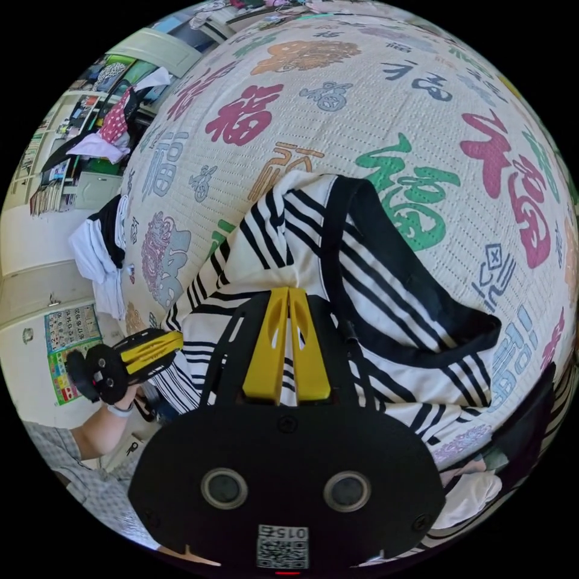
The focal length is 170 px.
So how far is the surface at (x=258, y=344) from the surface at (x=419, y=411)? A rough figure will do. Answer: around 177 millimeters
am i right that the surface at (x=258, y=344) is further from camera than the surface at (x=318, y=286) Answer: no
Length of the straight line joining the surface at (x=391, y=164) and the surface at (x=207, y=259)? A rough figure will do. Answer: around 218 millimeters
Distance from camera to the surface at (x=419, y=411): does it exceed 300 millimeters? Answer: no
